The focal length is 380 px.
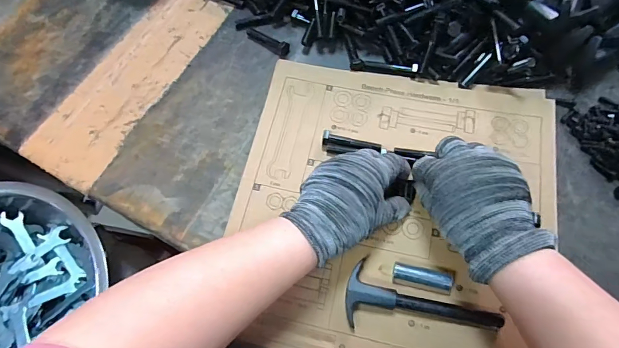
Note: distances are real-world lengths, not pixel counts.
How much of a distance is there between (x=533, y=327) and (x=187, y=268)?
233mm

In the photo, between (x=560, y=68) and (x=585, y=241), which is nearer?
(x=585, y=241)

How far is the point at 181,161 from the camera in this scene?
422 millimetres

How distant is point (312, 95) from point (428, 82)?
0.441 feet

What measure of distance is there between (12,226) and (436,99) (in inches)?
24.24

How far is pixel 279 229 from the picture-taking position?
11.53 inches

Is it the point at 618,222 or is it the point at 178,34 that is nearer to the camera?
the point at 618,222

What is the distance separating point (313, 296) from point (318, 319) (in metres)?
0.020

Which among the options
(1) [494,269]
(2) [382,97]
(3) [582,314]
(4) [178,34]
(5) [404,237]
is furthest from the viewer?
(4) [178,34]

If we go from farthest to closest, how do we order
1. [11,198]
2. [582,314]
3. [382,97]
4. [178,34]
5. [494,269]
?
[11,198] → [178,34] → [382,97] → [494,269] → [582,314]

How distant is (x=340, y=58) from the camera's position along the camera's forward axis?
0.456m

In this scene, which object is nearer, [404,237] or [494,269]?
[494,269]

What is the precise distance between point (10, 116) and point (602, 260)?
0.655m

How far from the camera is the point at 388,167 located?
0.324 meters

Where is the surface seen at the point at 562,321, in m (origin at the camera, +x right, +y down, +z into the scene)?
(0.158, 0.093, 0.239)

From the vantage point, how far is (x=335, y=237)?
0.298 metres

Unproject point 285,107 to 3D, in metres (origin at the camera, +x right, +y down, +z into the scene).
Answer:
(-0.026, -0.072, 0.419)

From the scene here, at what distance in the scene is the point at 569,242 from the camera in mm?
364

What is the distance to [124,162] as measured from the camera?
1.380 feet

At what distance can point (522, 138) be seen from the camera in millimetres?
389

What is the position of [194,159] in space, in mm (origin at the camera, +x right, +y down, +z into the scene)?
(-126, -15, 420)

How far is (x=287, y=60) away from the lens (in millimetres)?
451

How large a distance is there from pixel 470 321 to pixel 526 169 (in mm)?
160
